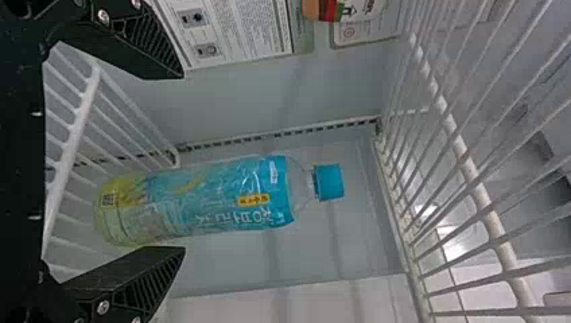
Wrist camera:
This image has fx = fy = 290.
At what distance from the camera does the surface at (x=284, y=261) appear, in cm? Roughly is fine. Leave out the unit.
36
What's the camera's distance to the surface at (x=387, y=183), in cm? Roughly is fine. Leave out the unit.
36
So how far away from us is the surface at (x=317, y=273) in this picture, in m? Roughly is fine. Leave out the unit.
0.35
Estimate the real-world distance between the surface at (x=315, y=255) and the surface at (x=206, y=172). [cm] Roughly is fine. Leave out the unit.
19
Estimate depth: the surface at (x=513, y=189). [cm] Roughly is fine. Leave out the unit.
14
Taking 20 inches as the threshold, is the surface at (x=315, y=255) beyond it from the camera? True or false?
false
